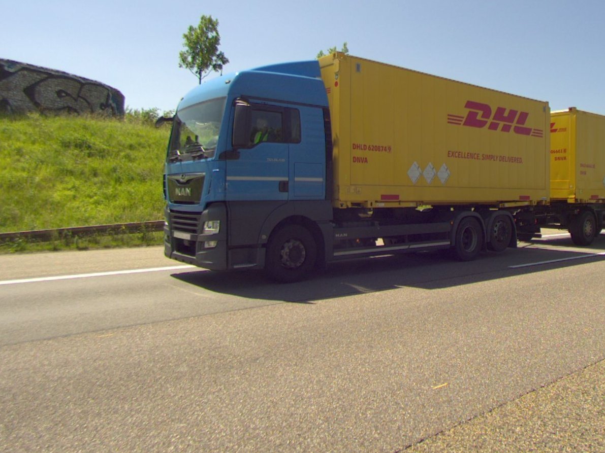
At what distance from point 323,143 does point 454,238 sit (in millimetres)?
3973

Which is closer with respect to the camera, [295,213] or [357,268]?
[295,213]

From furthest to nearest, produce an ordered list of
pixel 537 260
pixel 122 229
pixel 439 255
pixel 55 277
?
pixel 122 229, pixel 439 255, pixel 537 260, pixel 55 277

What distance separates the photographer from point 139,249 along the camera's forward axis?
13996 mm

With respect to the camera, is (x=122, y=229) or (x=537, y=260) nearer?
(x=537, y=260)

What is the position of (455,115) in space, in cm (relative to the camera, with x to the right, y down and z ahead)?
(337, -234, 1073)

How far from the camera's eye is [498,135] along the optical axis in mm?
11685

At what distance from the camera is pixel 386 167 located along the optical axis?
31.6ft

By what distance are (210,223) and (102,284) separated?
201cm

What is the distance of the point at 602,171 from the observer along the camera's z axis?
48.6ft

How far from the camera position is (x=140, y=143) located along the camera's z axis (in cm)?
2164

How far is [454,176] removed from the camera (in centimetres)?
1082

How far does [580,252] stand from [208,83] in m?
10.1

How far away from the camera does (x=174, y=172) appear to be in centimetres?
927

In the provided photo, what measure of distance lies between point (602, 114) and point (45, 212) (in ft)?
57.8

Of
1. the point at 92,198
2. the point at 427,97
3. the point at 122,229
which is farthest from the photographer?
the point at 92,198

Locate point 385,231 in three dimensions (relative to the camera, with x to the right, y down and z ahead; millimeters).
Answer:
(1626, 92, 9725)

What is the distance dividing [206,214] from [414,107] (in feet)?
15.4

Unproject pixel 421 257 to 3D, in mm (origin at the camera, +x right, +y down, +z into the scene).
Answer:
(2815, 716, 11682)

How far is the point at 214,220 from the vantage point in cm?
807

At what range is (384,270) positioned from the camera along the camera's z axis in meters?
9.92

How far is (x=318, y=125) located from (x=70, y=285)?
4708 millimetres

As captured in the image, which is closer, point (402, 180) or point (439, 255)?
point (402, 180)
